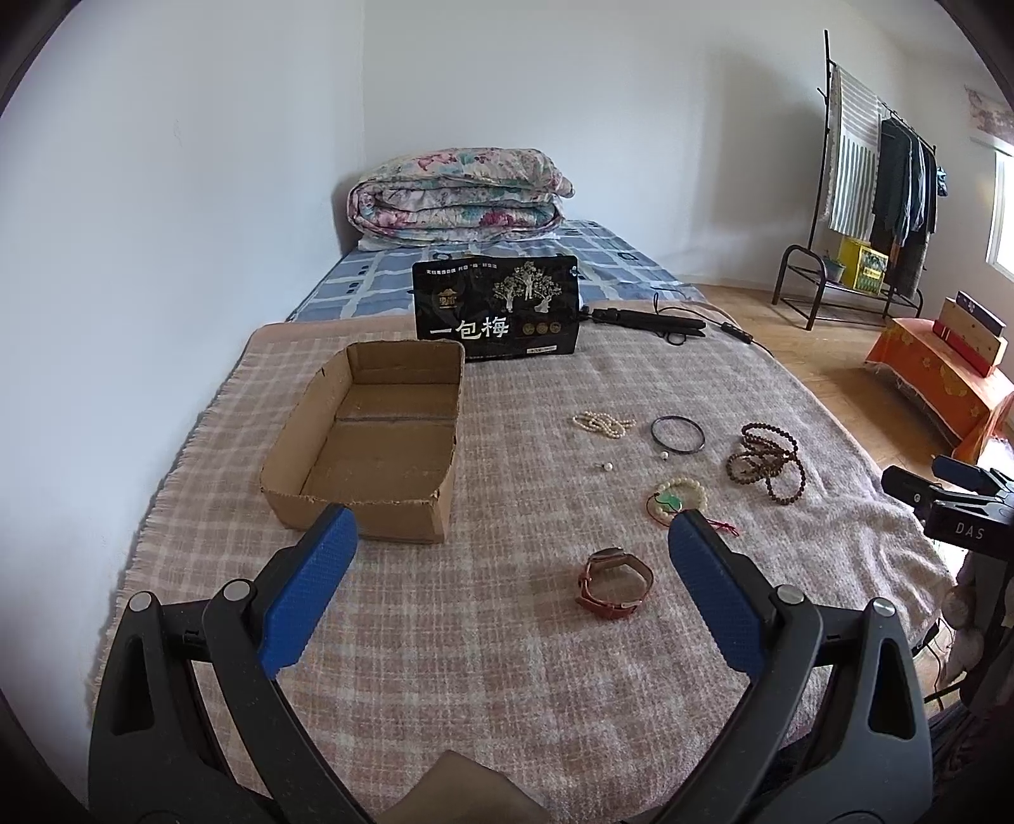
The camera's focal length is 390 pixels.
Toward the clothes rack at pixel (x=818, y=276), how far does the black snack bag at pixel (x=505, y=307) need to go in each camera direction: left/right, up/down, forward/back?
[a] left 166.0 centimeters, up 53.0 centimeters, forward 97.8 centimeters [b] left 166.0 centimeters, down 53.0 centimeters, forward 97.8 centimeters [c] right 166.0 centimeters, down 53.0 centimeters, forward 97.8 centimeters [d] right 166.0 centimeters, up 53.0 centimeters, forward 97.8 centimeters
d
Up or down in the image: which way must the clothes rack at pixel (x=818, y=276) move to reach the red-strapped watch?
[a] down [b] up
a
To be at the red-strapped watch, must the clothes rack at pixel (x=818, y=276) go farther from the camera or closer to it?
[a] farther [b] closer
b
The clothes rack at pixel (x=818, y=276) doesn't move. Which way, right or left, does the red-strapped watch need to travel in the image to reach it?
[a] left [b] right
b
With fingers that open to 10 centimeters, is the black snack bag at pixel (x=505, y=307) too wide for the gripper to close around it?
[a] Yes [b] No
a
